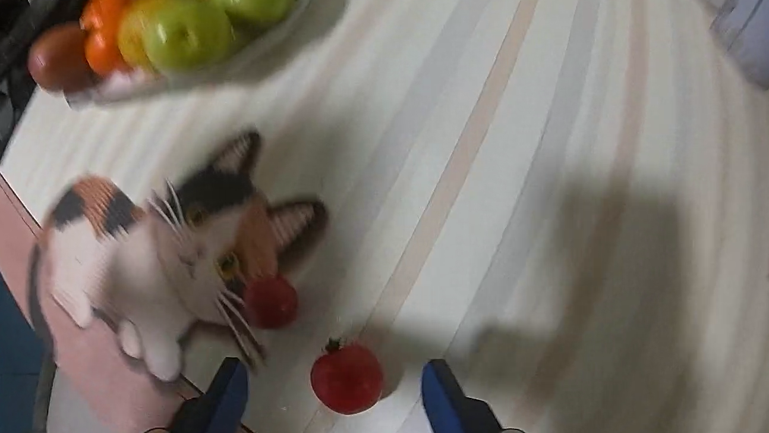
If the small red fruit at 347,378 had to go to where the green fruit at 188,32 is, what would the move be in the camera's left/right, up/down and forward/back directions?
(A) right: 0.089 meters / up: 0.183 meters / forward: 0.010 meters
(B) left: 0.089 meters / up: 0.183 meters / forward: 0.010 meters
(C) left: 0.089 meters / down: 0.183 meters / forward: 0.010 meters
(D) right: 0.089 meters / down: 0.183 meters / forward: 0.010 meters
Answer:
(B)
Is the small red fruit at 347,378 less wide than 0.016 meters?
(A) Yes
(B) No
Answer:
(B)
